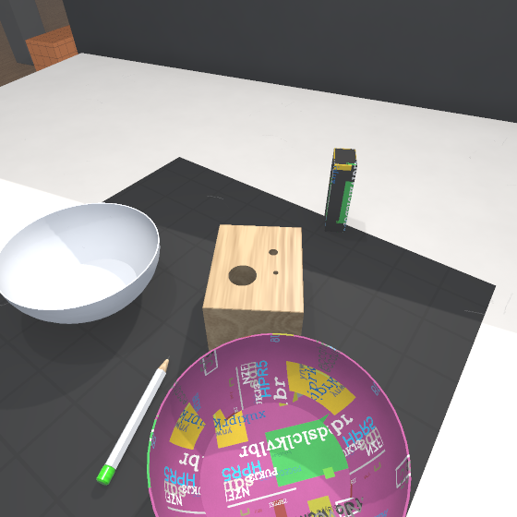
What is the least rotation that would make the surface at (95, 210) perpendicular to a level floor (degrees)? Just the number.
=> 8
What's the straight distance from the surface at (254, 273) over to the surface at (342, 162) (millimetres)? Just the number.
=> 152
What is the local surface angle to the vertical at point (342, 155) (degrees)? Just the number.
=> 90
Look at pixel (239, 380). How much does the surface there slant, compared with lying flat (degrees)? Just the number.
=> 62
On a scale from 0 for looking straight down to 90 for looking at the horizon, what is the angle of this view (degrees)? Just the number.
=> 46
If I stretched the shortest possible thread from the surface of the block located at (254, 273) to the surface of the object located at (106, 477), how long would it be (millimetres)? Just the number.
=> 32
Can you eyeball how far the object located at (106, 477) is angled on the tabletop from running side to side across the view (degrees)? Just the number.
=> 73
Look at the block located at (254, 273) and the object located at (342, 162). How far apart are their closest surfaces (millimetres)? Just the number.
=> 75
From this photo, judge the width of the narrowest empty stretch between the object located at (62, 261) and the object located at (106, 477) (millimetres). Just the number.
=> 56
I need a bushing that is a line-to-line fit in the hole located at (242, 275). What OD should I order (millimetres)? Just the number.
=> 22
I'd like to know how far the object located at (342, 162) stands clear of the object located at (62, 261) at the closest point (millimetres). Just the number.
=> 177
